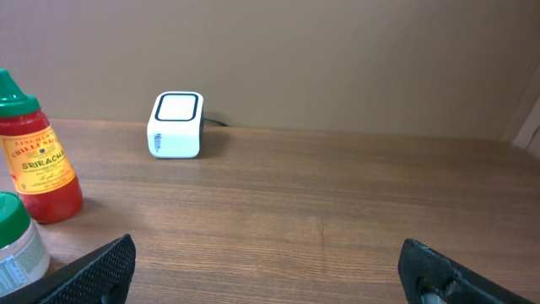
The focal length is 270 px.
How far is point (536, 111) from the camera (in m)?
0.59
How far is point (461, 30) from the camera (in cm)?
52.6
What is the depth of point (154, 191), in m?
0.41
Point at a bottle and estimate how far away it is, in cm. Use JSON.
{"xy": [45, 181], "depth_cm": 31.3}
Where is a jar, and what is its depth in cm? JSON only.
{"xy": [25, 257], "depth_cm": 24.2}
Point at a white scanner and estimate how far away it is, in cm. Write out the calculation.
Pixel: (175, 123)
Edges: (148, 124), (202, 124)
Apparent size = 202 - 148 = 54 px
Real size ≈ 9.4 cm
Depth = focal length × real size / apparent size = 270 × 9.4 / 54 = 47.0 cm
